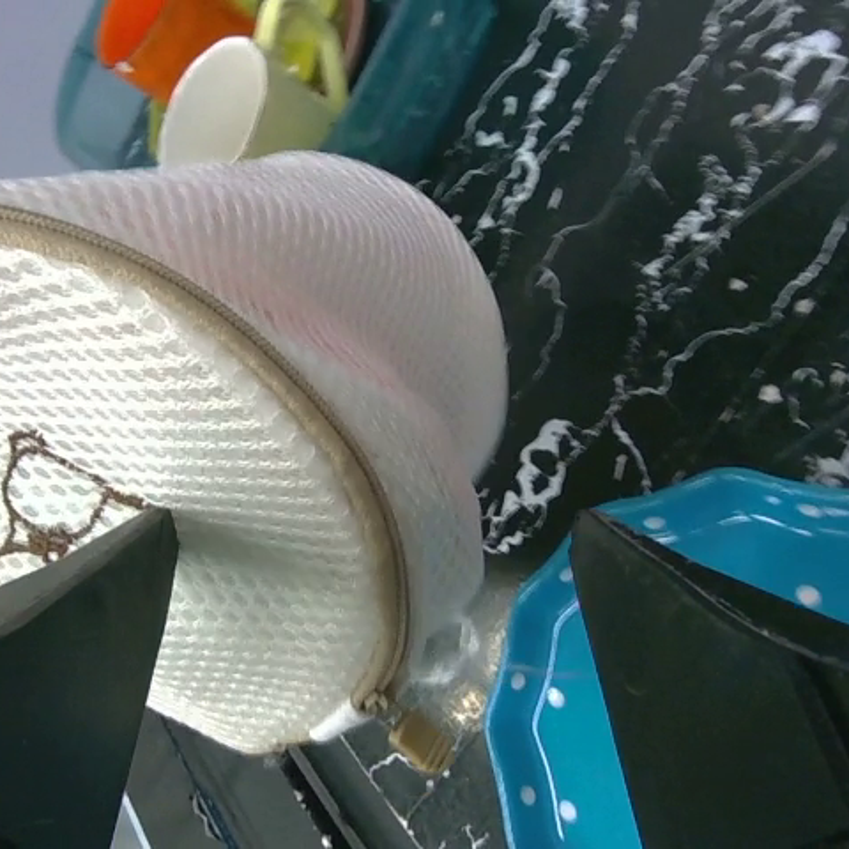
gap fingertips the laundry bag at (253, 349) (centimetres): 4.6
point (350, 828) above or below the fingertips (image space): below
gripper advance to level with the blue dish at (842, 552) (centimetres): 3.8
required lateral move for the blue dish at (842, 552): right
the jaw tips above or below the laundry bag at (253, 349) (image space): below
